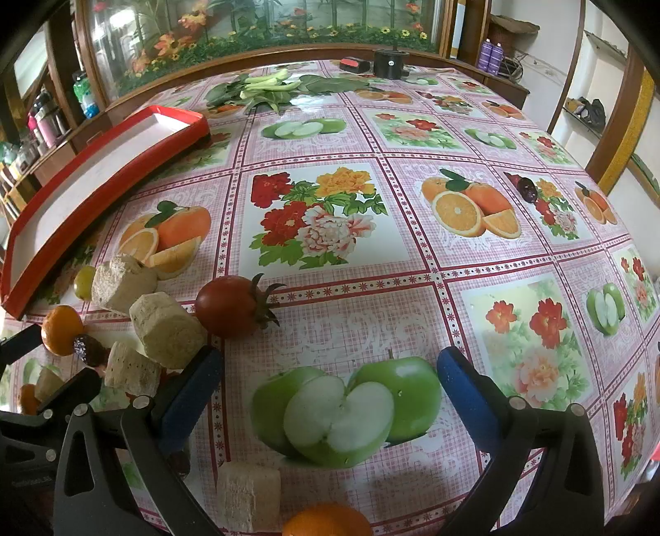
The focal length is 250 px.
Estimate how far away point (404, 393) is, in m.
0.101
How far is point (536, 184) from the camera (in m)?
0.194
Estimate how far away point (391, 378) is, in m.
0.105
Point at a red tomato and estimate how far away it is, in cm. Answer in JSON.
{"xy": [231, 305], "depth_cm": 9.9}
